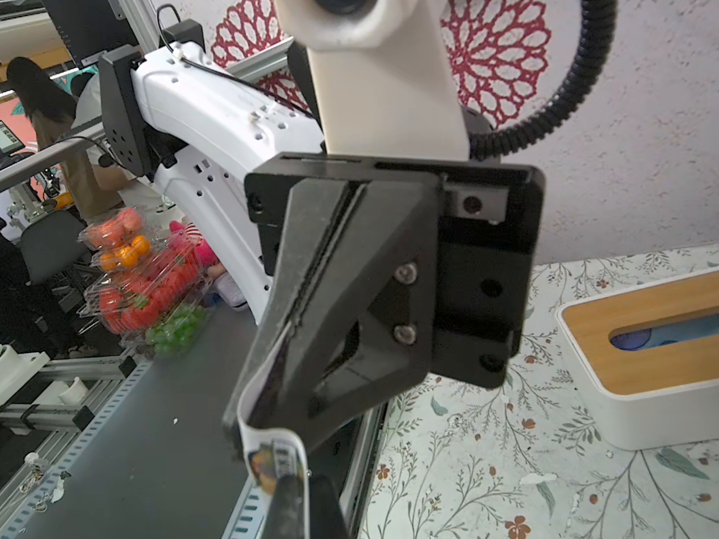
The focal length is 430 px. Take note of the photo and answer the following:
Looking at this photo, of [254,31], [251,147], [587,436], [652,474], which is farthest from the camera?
[254,31]

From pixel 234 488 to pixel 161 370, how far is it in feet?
1.107

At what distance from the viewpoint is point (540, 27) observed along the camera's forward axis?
0.552 meters

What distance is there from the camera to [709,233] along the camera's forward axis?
25.31 inches

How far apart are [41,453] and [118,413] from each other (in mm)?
139

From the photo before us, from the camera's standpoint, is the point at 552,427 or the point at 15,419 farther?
the point at 15,419

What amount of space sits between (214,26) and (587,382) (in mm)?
652

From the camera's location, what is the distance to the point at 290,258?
0.371ft

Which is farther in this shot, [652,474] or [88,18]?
[88,18]

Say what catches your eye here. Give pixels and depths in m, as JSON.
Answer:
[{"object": "white sticker sheet", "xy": [272, 456], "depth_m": 0.090}, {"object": "wooden lid", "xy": [715, 341], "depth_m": 0.396}]

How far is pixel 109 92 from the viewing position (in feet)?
1.112

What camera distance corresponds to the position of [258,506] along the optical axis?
1.517 feet

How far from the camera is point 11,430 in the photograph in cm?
81.8

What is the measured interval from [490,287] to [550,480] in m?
0.334

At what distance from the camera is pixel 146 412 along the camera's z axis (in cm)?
65.8

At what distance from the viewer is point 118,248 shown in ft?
2.358

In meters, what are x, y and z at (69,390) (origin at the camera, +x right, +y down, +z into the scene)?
(-0.553, 0.215, 0.758)

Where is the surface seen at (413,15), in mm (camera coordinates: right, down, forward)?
(13, -60, 111)
